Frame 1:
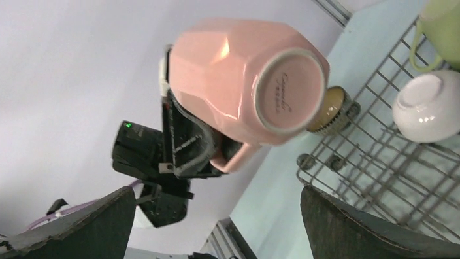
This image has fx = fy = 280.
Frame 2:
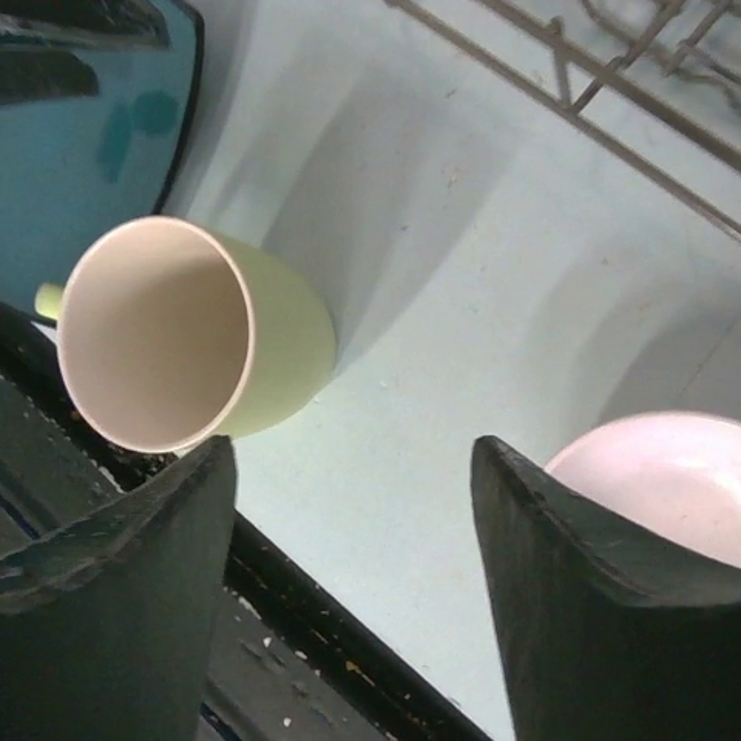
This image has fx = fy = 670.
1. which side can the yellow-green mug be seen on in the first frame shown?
Right
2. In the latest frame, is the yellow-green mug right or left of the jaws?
Left
